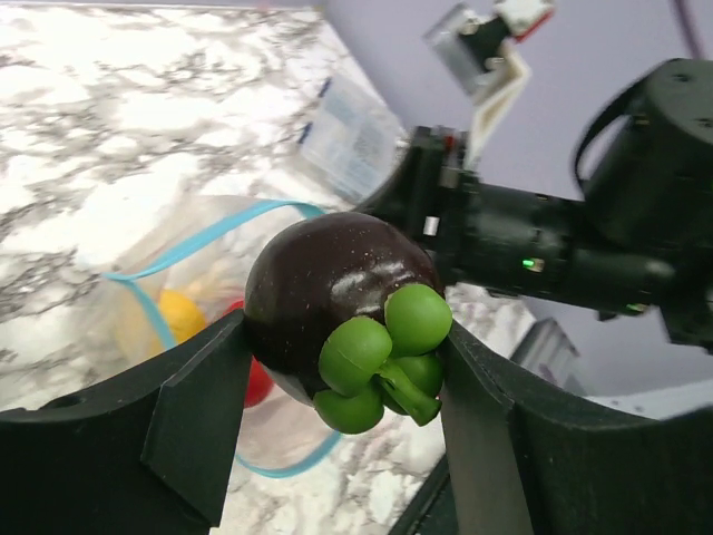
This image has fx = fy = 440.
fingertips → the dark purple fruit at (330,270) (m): 0.032
